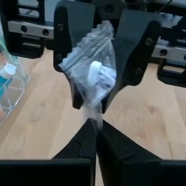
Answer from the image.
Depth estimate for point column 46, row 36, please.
around 14.5 centimeters
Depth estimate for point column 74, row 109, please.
around 39.1 centimeters
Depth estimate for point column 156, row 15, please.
around 12.0 centimeters
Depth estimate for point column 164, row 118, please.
around 40.8 centimeters
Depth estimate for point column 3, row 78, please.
around 31.4 centimeters
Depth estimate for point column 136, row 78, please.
around 14.7 centimeters
